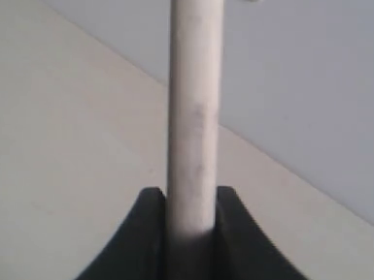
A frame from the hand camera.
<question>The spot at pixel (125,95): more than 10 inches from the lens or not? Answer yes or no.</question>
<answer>Yes</answer>
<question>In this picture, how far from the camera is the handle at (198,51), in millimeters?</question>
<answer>Around 84 millimeters</answer>
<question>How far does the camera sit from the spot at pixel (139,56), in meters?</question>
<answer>Around 0.490 meters</answer>
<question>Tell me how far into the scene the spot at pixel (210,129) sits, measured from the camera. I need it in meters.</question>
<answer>Around 0.089 meters</answer>
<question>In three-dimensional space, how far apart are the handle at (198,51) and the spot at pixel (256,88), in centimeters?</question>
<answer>Around 35.4 centimeters</answer>
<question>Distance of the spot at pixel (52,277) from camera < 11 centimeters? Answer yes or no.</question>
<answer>No</answer>
